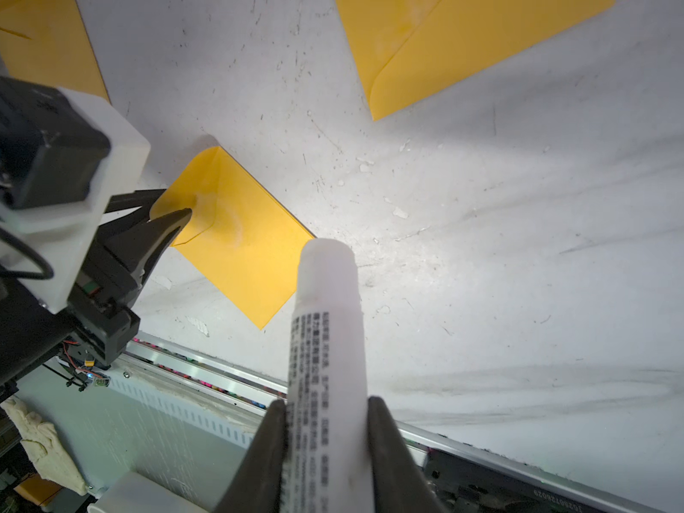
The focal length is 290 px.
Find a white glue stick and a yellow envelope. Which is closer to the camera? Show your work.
White glue stick: at (327, 462), depth ≈ 7.0 cm
Yellow envelope: at (242, 239), depth ≈ 24.0 cm
Comparison: 7.0 < 24.0
Closer: white glue stick
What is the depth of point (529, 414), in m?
0.216
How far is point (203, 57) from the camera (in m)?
0.192
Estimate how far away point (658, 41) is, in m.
0.125
